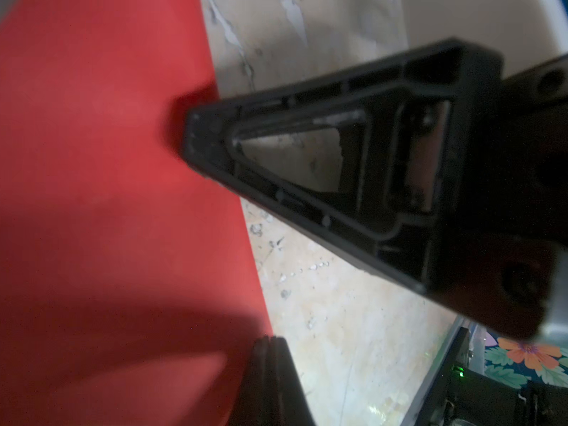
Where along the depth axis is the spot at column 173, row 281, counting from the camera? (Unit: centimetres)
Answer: 7.9 centimetres.
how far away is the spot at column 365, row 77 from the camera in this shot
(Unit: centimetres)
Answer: 7.0 centimetres.
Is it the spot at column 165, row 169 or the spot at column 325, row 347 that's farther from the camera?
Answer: The spot at column 325, row 347.
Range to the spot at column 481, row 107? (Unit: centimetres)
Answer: 6.8 centimetres.
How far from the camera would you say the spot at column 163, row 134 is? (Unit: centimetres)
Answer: 7.1 centimetres.
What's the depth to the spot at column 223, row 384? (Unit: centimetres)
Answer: 9.3 centimetres.
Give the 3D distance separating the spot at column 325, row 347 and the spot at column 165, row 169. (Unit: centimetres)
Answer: 12.3 centimetres.
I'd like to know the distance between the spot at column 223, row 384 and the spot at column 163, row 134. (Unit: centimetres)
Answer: 9.0 centimetres.
